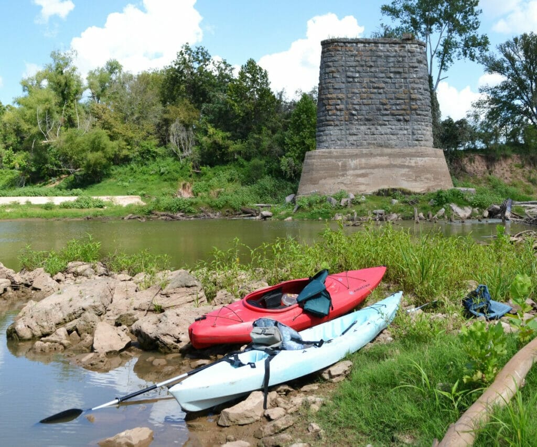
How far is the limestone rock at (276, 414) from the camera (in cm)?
414.1
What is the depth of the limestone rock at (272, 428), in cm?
394.3
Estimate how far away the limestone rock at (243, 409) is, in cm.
419.1
